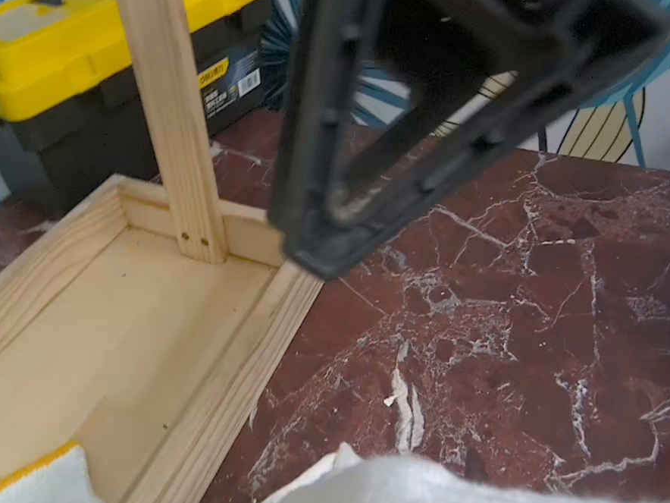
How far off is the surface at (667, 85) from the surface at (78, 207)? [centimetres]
60.2
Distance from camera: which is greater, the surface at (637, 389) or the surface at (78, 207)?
surface at (78, 207)
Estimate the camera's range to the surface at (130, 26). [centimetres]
34.9
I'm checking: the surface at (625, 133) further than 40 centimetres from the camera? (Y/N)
Y
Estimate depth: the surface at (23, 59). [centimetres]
41.6
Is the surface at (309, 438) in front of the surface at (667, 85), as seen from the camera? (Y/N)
Y
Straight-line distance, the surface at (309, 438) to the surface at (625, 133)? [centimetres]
49.9
